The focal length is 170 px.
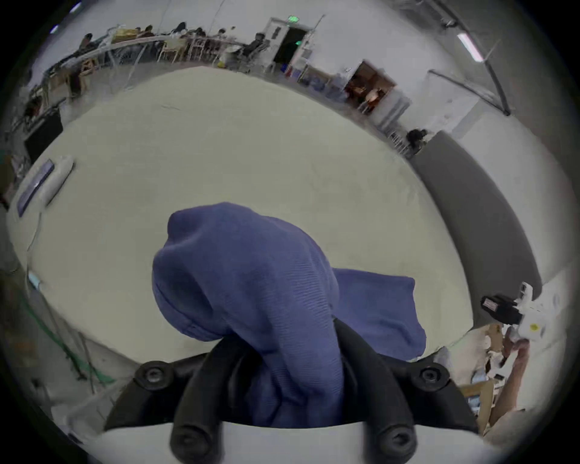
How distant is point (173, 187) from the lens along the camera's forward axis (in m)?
0.246

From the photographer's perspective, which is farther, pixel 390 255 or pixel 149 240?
pixel 390 255

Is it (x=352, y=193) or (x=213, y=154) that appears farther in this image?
(x=352, y=193)

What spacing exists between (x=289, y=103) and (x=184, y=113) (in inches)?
20.70

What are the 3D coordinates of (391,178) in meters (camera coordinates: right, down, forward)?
(0.467, -0.253, 0.686)

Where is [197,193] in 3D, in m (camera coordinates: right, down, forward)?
(-0.158, -0.066, 0.261)

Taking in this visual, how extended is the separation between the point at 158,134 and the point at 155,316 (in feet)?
1.270

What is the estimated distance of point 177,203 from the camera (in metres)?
0.238

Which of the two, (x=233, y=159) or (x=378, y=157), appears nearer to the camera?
(x=233, y=159)

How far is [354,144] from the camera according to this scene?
70.4cm

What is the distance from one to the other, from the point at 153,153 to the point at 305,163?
1.207ft

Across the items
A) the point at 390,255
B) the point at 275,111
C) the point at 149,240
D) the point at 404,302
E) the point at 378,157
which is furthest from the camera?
the point at 378,157

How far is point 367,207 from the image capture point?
450 millimetres

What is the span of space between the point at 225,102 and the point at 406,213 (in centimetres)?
78.6

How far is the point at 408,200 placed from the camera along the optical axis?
648 millimetres

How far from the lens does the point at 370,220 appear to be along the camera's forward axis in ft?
1.387

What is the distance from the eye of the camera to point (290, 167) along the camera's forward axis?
1.290ft

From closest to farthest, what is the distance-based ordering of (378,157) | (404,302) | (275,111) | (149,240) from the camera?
(149,240) < (404,302) < (275,111) < (378,157)

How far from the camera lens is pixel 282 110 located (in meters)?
0.591

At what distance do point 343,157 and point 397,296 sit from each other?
18.88 inches

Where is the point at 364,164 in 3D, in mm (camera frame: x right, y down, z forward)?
(299, -275, 616)

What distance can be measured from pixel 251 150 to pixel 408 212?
612mm

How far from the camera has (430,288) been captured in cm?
41.0
